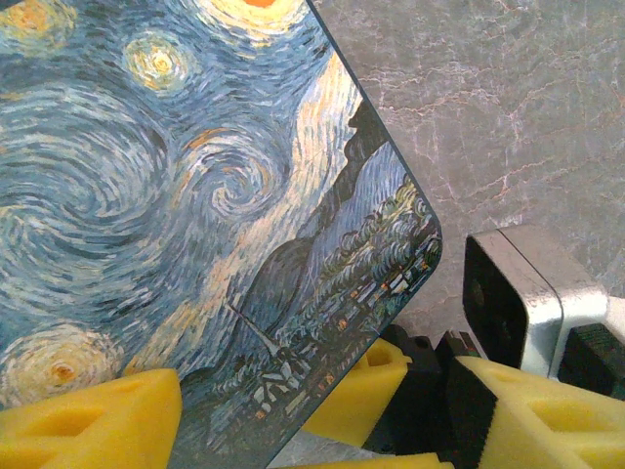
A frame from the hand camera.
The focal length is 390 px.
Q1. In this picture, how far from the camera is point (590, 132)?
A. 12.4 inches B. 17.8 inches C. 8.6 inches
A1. A. 12.4 inches

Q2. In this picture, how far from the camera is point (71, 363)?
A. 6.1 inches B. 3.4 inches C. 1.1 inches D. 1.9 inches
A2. B. 3.4 inches

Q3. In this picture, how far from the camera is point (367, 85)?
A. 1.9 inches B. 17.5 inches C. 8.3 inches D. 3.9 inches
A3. C. 8.3 inches

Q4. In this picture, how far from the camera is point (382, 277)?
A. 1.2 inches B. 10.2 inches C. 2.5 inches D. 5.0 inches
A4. D. 5.0 inches

